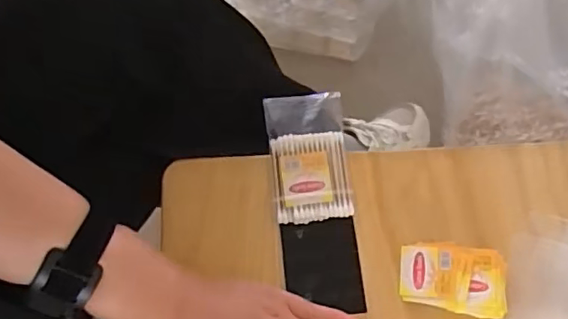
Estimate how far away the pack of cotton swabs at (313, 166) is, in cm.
48.2
